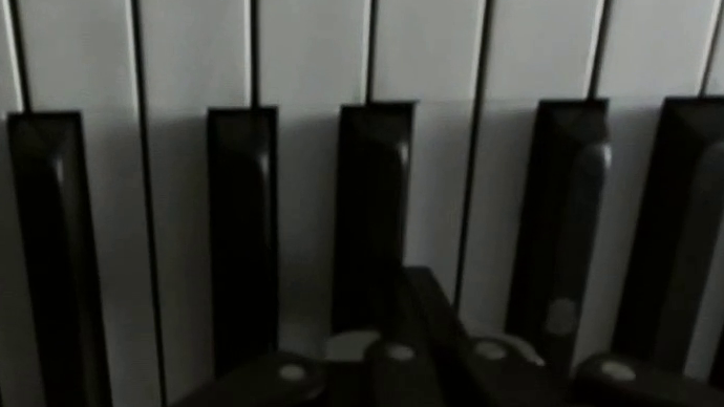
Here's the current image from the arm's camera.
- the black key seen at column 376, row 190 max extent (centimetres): 4.9
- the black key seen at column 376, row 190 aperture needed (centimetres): 1.5
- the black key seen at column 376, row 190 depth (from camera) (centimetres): 16.2
